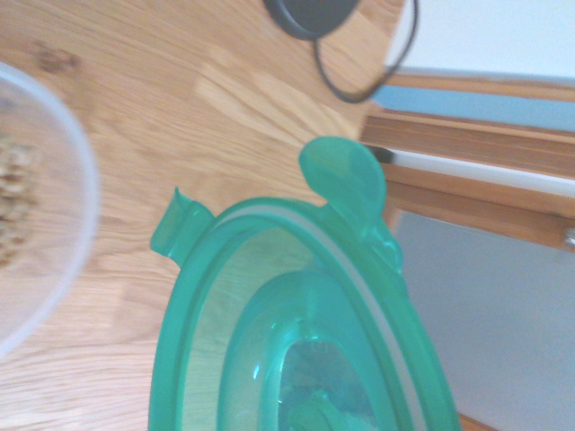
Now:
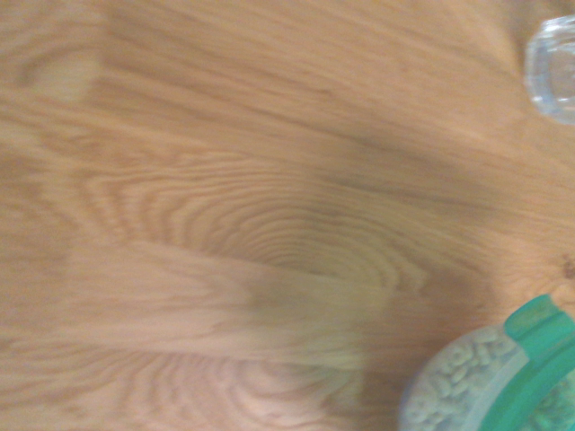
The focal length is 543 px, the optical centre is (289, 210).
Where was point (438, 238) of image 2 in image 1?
out of view
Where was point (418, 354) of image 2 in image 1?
out of view
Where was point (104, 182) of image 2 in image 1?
out of view
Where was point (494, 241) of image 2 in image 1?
out of view
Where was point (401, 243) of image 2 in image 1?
out of view
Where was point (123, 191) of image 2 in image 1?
out of view
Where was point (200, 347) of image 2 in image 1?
out of view
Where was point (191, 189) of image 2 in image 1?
out of view
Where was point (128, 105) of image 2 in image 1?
out of view
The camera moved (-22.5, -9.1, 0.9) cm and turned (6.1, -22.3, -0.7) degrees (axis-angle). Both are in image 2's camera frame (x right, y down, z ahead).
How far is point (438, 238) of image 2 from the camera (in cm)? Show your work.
In image 1: out of view, so can't triangulate
Depth by eye ≈ 33.5 cm
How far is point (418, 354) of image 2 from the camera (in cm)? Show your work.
In image 1: out of view, so can't triangulate
Depth by eye ≈ 33.6 cm
